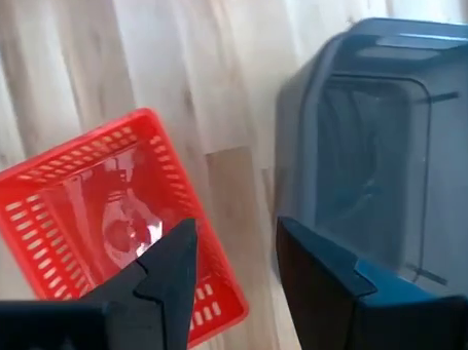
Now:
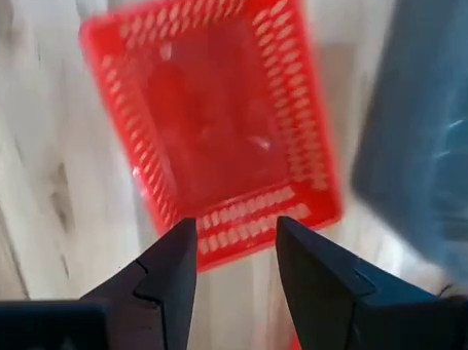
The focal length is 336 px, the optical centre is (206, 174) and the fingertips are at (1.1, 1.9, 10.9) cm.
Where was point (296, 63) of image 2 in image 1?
[175, 175]
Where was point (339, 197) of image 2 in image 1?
[240, 294]
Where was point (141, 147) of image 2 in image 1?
[55, 271]
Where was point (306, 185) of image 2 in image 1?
[214, 282]
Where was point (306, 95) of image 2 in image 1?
[188, 202]
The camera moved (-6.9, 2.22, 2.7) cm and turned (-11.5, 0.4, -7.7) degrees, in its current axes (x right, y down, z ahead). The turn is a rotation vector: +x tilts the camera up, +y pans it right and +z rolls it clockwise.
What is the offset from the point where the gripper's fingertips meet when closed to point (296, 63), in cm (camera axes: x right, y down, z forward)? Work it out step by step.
In image 1: (175, 175)
Lens distortion: small
Without the rotation = (175, 175) rotated by (11.5, -0.4, 7.7) degrees = (177, 102)
Parallax in x = 177 - 296 = -119 px
Pixels from centre = 177 - 206 = -29 px
Depth = (focal length * move right - pixels from centre * move ahead) / parallax = (336 * (-6.9) - (-29) * 2.7) / (-119) = (-2318.4 - (-78.3)) / (-119) = -2240.1 / (-119) = 18.8 cm
Right of the camera = (x - centre x) * depth / focal length = (296 - 206) * 18.8 / 336 = 5.0 cm
Down from the camera = (y - centre y) * depth / focal length = (63 - 174) * 18.8 / 336 = -6.2 cm
Offset = (right, down, depth) - fingertips = (5.0, -6.2, 18.8) - (1.1, 1.9, 10.9) = (3.9, -8.1, 7.9) cm
Between the fingers? no
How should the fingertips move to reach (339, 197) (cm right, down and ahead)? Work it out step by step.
In image 1: (240, 294)
Lens distortion: small
Without the rotation = (240, 294) rotated by (11.5, -0.4, 7.7) degrees = (225, 225)
Parallax in x = 225 - 339 = -114 px
Pixels from centre = 225 - 206 = 19 px
Depth = (focal length * move right - pixels from centre * move ahead) / parallax = (336 * (-6.9) - 19 * 2.7) / (-114) = (-2318.4 - 51.3) / (-114) = -2369.7 / (-114) = 20.8 cm
Right of the camera = (x - centre x) * depth / focal length = (339 - 206) * 20.8 / 336 = 8.2 cm
Down from the camera = (y - centre y) * depth / focal length = (197 - 174) * 20.8 / 336 = 1.4 cm
Offset = (right, down, depth) - fingertips = (8.2, 1.4, 20.8) - (1.1, 1.9, 10.9) = (7.1, -0.5, 9.9) cm
Between the fingers? no
